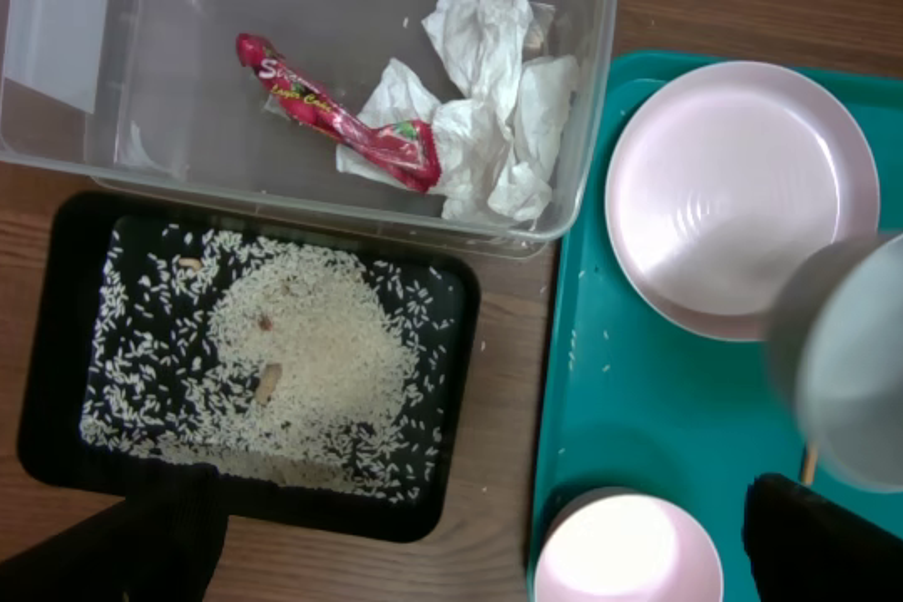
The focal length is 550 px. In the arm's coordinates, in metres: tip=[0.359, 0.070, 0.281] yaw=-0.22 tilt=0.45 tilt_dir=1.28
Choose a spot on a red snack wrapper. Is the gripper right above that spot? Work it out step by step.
Red snack wrapper: pixel (395, 144)
Where the gripper would land: (471, 348)
Error right in the image ≈ -0.050 m
Error up in the image ≈ 0.131 m
Image right, in the arm's axes = (cos(yaw), sin(yaw)) = (cos(-0.22), sin(-0.22)) = (0.976, -0.218)
Image up, in the arm's axes = (-sin(yaw), cos(yaw)) = (0.218, 0.976)
Move = error right · image right + error up · image up = -0.050 · (0.976, -0.218) + 0.131 · (0.218, 0.976) = (-0.020, 0.139) m
New position = tip + move = (0.359, 0.070) + (-0.020, 0.139) = (0.339, 0.209) m
Distance to move = √((-0.020)² + 0.139²) = 0.140 m
Lined up (within 0.02 m)? 0.140 ≥ 0.02, so no
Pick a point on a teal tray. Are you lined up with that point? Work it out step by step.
Teal tray: pixel (671, 427)
Where the gripper would land: (471, 348)
Error right in the image ≈ 0.142 m
Error up in the image ≈ -0.055 m
Image right, in the arm's axes = (cos(yaw), sin(yaw)) = (cos(-0.22), sin(-0.22)) = (0.976, -0.218)
Image up, in the arm's axes = (-sin(yaw), cos(yaw)) = (0.218, 0.976)
Move = error right · image right + error up · image up = 0.142 · (0.976, -0.218) + (-0.055) · (0.218, 0.976) = (0.127, -0.085) m
New position = tip + move = (0.359, 0.070) + (0.127, -0.085) = (0.486, -0.015) m
Distance to move = √(0.127² + (-0.085)²) = 0.153 m
Lined up (within 0.02 m)? 0.153 ≥ 0.02, so no
